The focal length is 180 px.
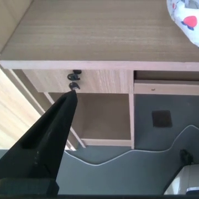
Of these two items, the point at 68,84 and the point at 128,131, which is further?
the point at 128,131

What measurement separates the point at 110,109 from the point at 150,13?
617 mm

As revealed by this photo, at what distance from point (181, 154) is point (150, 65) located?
728 millimetres

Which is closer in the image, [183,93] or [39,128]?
[39,128]

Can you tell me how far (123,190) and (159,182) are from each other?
192mm

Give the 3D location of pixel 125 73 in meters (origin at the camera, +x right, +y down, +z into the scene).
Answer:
(0.071, -0.068, 0.479)

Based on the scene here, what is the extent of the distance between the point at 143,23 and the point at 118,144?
686 mm

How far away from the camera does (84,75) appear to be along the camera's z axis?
0.502 metres

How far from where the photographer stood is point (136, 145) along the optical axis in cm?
101.4

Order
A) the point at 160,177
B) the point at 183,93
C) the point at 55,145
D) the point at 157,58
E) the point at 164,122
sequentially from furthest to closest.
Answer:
the point at 164,122 > the point at 160,177 > the point at 183,93 > the point at 157,58 > the point at 55,145

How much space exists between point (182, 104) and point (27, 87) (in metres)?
0.920

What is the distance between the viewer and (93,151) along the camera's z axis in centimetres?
103.2

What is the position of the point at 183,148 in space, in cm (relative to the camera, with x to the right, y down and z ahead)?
(47.3, 27.9, 96.3)

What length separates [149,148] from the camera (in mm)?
991

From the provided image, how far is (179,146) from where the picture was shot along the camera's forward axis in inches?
38.24

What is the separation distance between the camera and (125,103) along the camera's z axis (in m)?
1.062

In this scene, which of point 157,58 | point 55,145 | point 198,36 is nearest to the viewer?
point 55,145

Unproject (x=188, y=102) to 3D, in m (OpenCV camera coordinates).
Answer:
(0.583, 0.017, 1.119)

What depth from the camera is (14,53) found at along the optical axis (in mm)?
481

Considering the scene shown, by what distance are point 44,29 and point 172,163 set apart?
86.3 cm

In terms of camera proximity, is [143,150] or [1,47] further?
[143,150]

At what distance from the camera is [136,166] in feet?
3.127

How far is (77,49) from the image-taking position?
460mm
